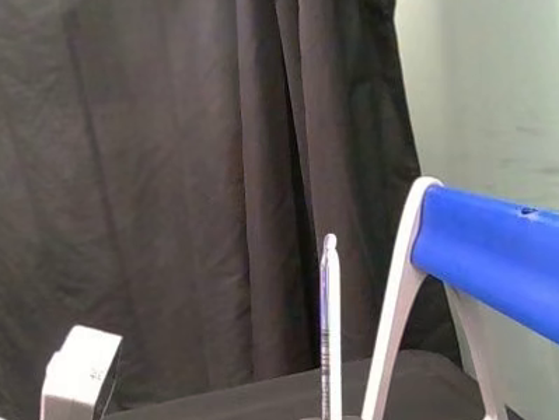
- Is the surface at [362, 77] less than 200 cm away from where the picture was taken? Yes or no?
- yes
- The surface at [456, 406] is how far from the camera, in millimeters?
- 605 mm
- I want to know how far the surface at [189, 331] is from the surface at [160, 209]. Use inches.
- 11.0 in
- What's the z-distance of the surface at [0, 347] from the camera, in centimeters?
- 131.8 cm
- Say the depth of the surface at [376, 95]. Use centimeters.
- 96.5 cm
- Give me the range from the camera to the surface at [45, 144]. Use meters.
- 1.213 m
